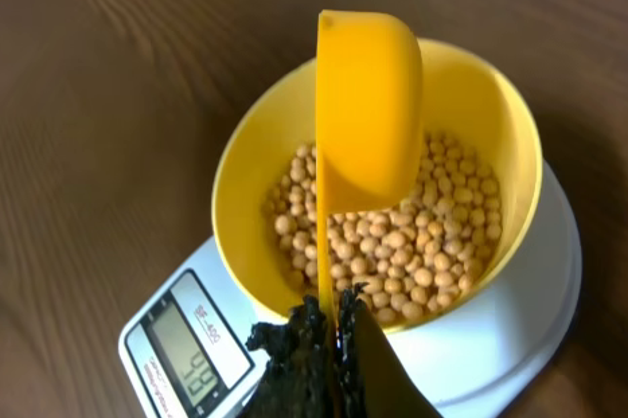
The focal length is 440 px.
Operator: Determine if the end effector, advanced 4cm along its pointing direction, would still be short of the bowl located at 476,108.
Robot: yes
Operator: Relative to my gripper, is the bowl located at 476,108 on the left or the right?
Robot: right
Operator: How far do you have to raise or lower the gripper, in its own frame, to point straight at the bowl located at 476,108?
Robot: 0.029m up
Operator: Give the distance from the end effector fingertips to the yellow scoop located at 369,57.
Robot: 0.071m
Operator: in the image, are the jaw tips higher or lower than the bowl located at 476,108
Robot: lower
